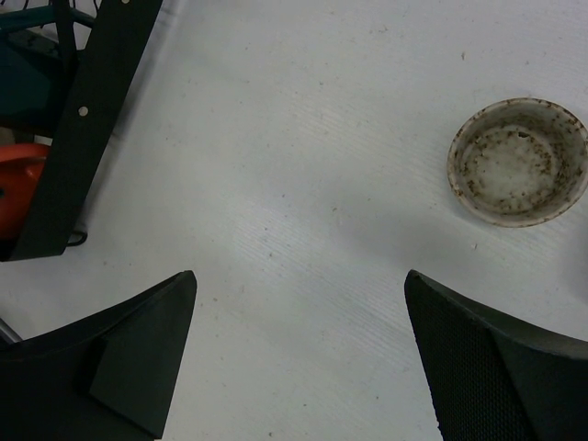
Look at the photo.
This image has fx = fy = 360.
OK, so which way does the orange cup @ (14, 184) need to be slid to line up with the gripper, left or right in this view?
Right
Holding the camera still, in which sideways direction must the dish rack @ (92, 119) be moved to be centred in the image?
Right
